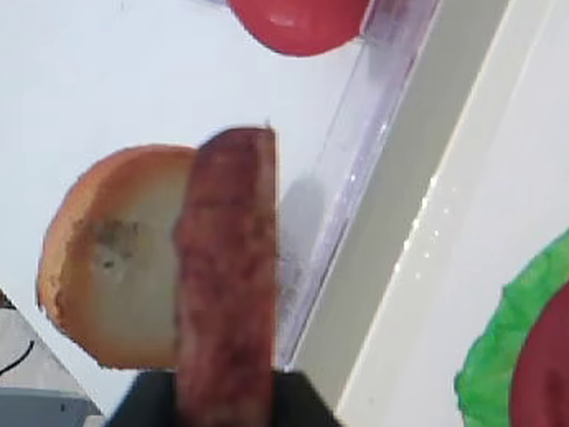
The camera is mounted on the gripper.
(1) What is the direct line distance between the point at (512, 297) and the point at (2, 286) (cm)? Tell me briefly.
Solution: Straight line: 41.5 centimetres.
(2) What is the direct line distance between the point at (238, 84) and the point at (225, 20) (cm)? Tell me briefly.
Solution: Straight line: 4.0 centimetres.
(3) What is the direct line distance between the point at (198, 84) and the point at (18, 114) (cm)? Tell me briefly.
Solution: Straight line: 21.7 centimetres.
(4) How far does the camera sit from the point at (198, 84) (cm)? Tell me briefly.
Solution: Somewhere near 43.3 centimetres.
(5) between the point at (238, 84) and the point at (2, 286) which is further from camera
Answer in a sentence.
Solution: The point at (2, 286) is further.
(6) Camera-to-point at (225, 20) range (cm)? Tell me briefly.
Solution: Somewhere near 42.5 centimetres.
